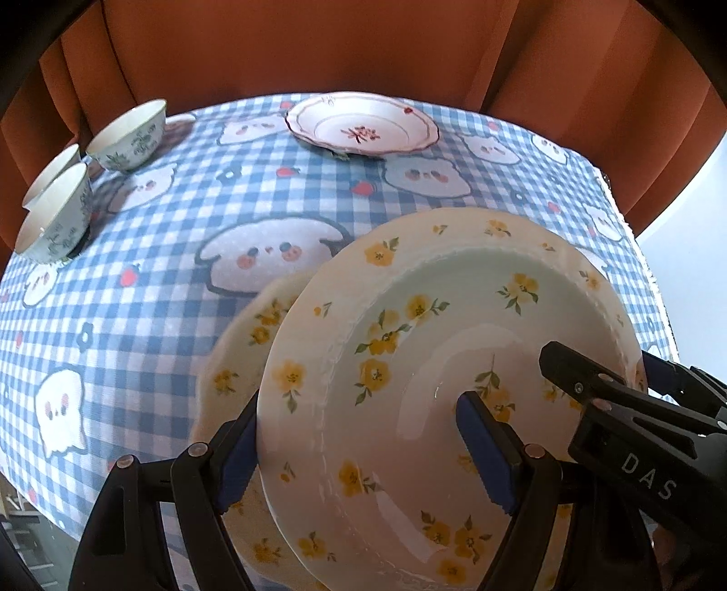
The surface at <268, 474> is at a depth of 8.3cm.
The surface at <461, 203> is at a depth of 26.0cm.
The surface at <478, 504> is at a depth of 10.9cm.
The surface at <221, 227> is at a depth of 21.0cm.
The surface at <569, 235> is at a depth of 27.7cm.
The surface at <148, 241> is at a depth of 19.6cm.
